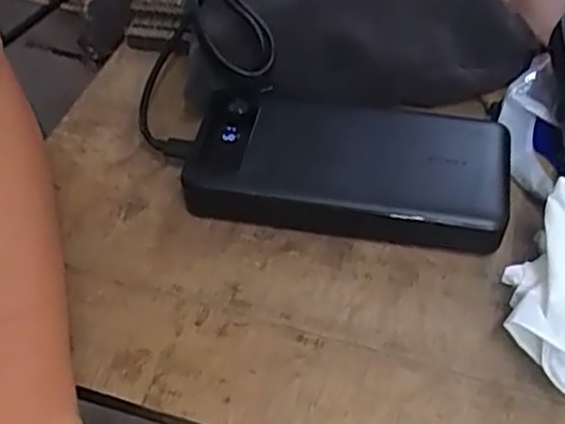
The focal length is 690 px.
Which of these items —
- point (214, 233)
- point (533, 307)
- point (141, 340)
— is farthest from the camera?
point (214, 233)

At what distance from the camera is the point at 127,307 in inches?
12.45

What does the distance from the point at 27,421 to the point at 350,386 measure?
0.410ft

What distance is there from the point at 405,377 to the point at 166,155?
168 mm

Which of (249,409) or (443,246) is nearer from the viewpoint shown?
(249,409)

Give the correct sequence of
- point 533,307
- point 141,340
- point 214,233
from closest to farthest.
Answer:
1. point 533,307
2. point 141,340
3. point 214,233

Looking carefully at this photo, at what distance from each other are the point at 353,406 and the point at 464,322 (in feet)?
0.219

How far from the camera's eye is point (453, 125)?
1.140 ft

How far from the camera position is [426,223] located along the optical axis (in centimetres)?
31.7

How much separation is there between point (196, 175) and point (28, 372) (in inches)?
4.75

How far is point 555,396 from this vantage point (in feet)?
0.917

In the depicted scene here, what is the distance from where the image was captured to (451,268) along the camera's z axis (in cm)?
32.5

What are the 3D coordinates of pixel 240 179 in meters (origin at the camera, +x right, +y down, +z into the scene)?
(-0.020, -0.015, 0.330)

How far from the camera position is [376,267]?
1.067 feet

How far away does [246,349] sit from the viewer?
0.299 meters

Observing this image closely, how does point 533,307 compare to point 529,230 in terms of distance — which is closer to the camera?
point 533,307

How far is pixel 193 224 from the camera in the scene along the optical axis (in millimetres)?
345

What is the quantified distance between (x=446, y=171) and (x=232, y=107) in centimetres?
11.4

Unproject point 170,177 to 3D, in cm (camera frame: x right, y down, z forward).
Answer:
(-5.8, -1.8, 36.6)

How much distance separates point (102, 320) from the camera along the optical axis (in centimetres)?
31.3

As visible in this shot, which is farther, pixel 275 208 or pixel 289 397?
pixel 275 208

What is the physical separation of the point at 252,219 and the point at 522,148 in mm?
151

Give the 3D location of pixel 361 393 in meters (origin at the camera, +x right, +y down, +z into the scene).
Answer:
(0.033, 0.076, 0.284)
